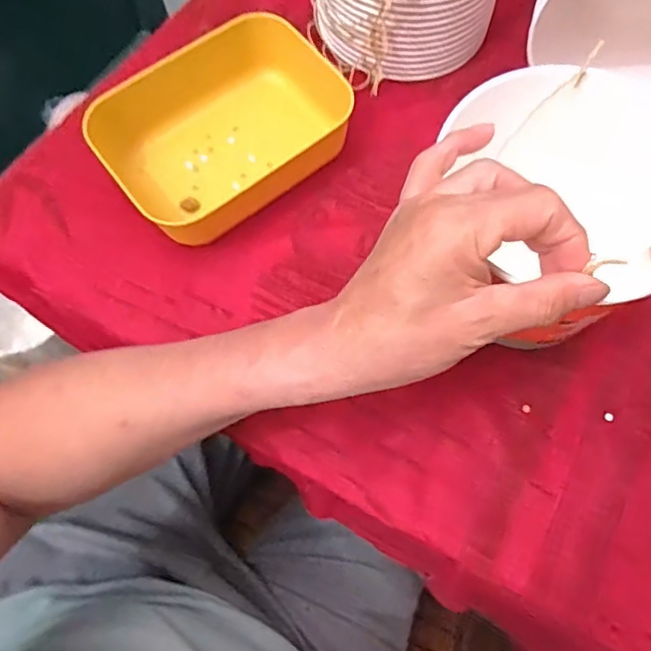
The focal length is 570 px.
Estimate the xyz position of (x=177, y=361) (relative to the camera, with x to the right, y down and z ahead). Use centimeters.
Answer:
(-8.2, 1.9, 32.6)

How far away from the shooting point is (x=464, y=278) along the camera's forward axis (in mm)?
266

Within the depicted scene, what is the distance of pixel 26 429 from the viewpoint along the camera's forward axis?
1.111 feet

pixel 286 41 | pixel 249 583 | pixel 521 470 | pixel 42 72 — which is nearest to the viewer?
pixel 521 470

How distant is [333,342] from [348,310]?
18 mm

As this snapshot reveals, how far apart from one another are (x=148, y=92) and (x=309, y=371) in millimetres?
310

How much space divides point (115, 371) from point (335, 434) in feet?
0.529

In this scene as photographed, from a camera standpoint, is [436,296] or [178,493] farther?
[178,493]

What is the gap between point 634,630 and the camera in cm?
36.7

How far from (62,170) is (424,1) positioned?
1.073 feet

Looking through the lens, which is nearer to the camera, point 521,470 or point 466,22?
point 521,470

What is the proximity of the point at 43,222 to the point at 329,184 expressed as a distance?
9.17 inches

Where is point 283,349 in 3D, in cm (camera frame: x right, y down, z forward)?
(-2.1, 1.2, 30.0)

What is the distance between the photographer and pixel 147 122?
1.575 feet

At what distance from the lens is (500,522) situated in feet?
1.292

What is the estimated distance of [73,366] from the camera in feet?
1.144

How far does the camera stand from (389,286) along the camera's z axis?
0.902 ft

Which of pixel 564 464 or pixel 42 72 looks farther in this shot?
pixel 42 72

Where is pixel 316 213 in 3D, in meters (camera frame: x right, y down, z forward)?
(-0.007, -0.094, 0.467)

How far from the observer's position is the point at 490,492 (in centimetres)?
40.0

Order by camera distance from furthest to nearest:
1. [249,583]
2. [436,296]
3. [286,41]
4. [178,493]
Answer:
[178,493] > [249,583] > [286,41] > [436,296]

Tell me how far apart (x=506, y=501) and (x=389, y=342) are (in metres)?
0.190

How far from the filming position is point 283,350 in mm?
299
